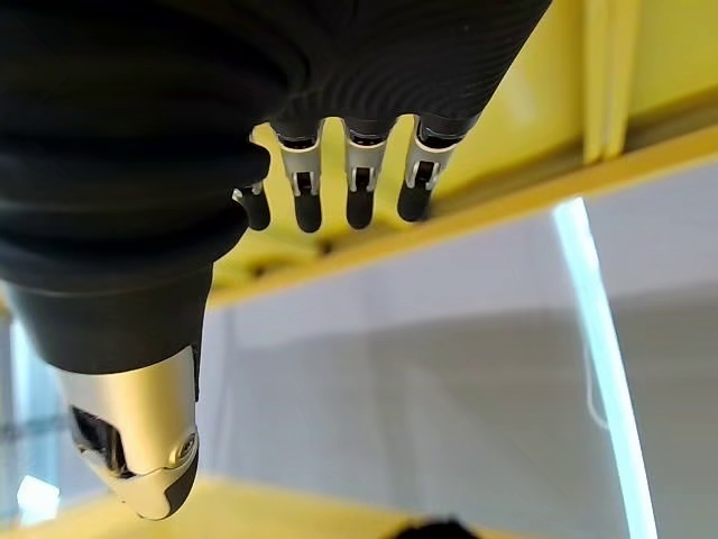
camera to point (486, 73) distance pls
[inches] About 2.9in.
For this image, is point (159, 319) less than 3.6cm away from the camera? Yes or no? No.
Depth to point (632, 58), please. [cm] About 16.2cm.
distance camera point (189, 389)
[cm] About 8.6cm.
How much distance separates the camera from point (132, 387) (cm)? About 7.5cm.
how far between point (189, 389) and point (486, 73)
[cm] About 9.7cm.
